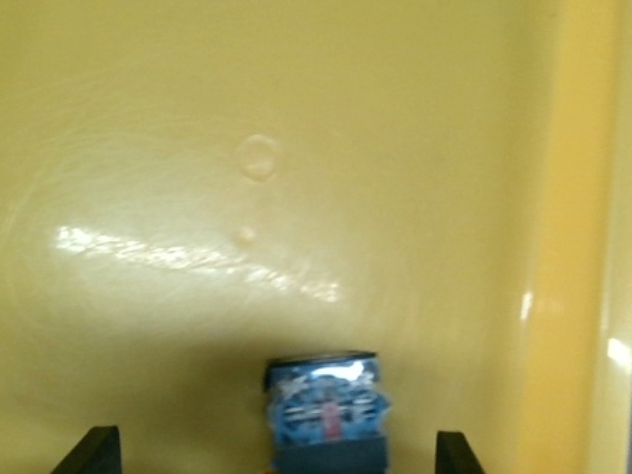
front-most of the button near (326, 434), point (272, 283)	the button near (326, 434)
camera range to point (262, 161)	19 cm
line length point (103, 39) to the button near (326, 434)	15 cm
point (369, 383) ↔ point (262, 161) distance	9 cm
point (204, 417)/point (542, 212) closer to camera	point (204, 417)
